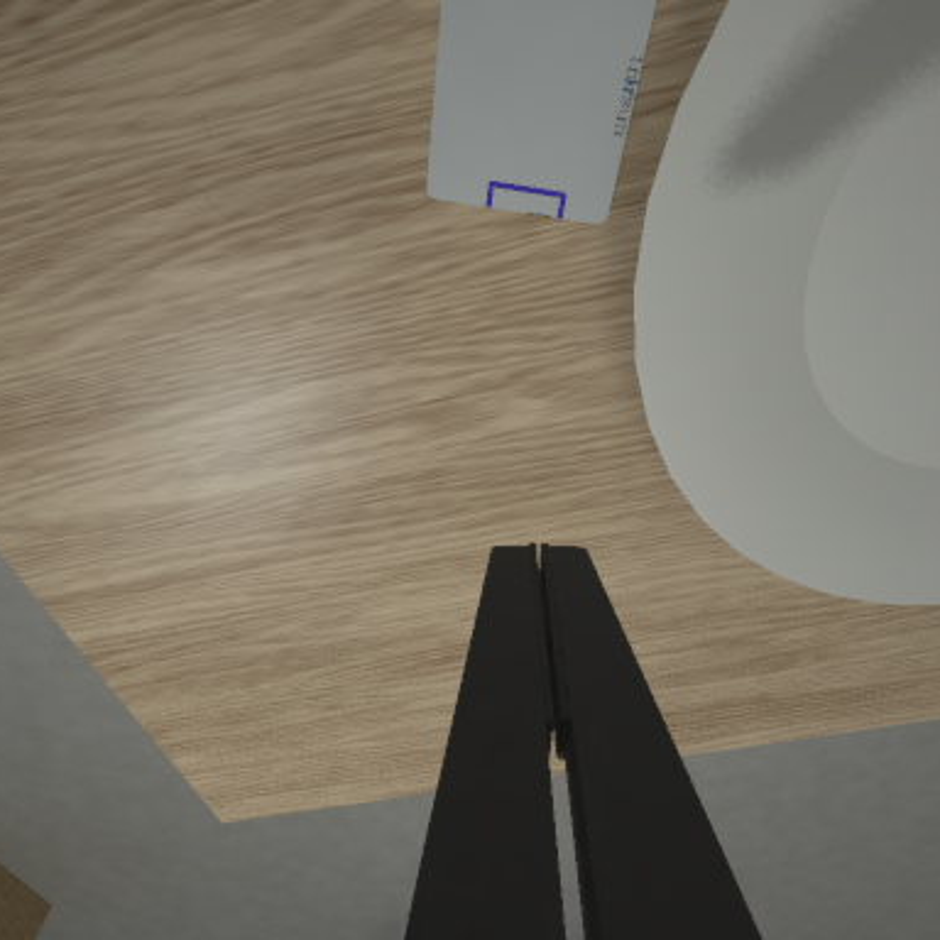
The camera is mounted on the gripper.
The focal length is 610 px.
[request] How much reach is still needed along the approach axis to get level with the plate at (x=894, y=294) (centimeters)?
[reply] Roughly 10.4 centimeters.
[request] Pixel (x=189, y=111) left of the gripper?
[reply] Yes.
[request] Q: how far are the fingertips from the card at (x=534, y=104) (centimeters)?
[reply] Roughly 12.8 centimeters.
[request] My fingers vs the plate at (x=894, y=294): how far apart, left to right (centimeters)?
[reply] Right by 11.8 centimeters.
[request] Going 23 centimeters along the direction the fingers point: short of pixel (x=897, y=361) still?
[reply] No.
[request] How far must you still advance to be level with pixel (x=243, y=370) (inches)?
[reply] Roughly 4.2 inches.
